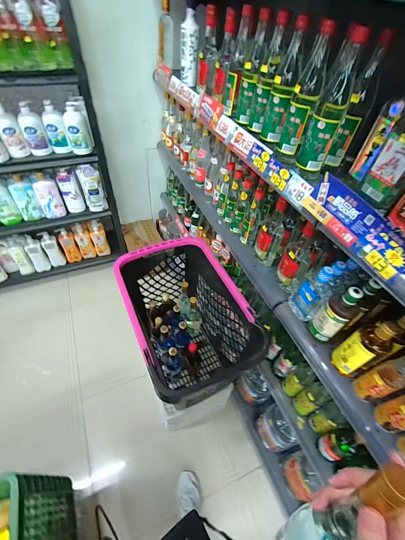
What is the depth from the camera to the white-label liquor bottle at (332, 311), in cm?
63.4
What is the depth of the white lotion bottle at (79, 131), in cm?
120.1
